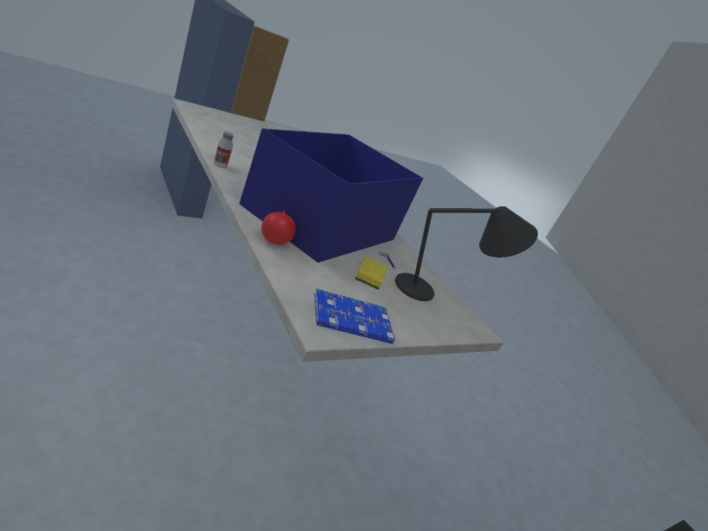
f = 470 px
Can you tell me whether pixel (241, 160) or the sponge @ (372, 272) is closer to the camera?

The sponge @ (372, 272).

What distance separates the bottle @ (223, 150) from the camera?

144 centimetres.

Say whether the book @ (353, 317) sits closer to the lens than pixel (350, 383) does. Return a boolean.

True

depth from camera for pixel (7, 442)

145 centimetres.

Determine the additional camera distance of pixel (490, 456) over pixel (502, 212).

107 centimetres.

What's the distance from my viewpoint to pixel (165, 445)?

165 centimetres.

